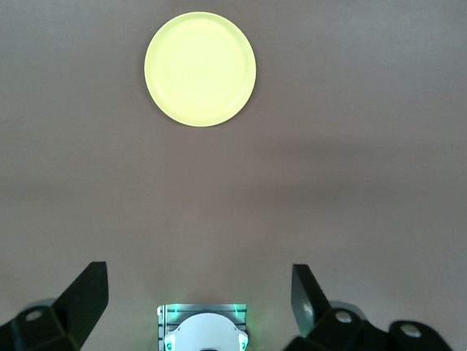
Question: How far left/right must the TCP travel to sit in line with the yellow plate at (199, 62)?
Answer: 1.0 in to the left or so.

Question: By how much should the gripper move forward to bring its tips level with the yellow plate at (199, 62)?
Answer: Roughly 15.2 in ahead of the tips.

